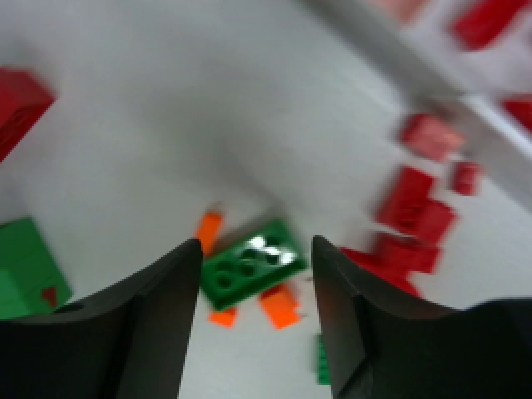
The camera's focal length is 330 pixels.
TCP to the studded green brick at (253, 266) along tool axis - 11 mm
